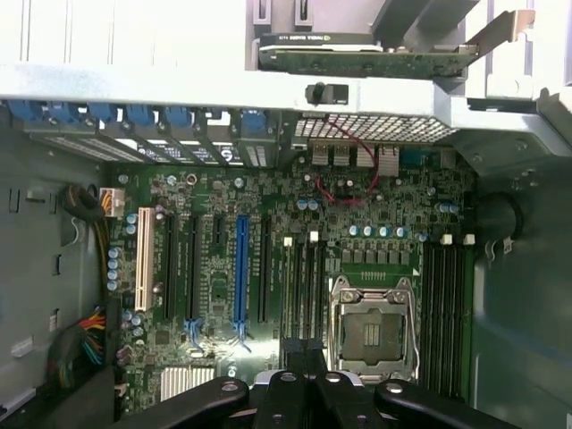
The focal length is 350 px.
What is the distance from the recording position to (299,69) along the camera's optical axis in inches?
10.88

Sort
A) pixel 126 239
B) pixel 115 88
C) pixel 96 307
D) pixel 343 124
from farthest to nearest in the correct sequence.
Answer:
pixel 126 239 > pixel 96 307 > pixel 343 124 > pixel 115 88

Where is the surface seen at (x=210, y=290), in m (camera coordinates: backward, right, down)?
(-0.309, -0.066, 0.063)

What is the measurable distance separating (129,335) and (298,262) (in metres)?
0.161

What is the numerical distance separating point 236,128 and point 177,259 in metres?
0.153

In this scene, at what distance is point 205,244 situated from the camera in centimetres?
30.9

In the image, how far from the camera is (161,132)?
20.3cm

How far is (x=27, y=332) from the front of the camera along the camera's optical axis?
8.61 inches

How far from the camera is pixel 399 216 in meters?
0.315

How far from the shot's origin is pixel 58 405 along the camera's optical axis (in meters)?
0.215

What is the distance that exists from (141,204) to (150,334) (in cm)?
11.5

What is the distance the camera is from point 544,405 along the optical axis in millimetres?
231

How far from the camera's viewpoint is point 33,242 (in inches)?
8.76

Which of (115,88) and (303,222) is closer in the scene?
(115,88)

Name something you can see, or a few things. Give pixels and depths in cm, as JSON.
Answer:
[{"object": "empty CPU socket", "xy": [371, 336], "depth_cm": 31.0}]

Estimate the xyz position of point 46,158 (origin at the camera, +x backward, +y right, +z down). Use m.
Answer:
(-0.230, -0.158, -0.040)

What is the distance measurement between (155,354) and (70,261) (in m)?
0.108
